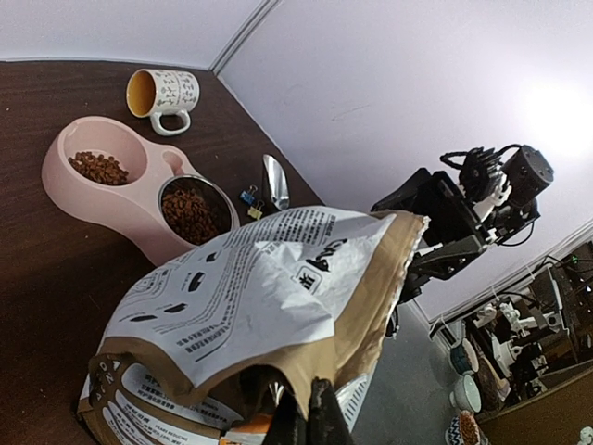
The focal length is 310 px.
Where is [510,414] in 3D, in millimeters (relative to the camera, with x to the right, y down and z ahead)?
(1909, 1691, 2119)

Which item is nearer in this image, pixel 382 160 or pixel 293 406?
pixel 293 406

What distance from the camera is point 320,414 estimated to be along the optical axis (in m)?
0.071

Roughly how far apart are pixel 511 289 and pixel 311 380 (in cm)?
83.5

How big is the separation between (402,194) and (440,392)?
61.4 cm

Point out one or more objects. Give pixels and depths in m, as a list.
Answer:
- metal scoop (275, 181): 0.594 m
- binder clip (250, 197): 0.579 m

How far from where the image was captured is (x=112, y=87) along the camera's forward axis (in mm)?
477

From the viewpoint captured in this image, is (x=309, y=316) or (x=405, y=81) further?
(x=405, y=81)

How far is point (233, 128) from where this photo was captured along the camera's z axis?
2.306 feet

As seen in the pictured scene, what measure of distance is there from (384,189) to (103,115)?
0.663m

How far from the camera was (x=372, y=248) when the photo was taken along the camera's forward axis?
0.213 metres

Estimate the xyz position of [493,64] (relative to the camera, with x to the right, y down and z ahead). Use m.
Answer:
(0.450, -0.401, 0.579)

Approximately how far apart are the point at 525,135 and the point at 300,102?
59.4cm

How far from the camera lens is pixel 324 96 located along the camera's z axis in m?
0.776

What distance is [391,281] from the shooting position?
0.623 ft

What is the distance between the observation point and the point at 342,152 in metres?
0.804

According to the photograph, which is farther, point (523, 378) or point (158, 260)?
point (523, 378)

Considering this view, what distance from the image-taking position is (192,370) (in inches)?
4.33
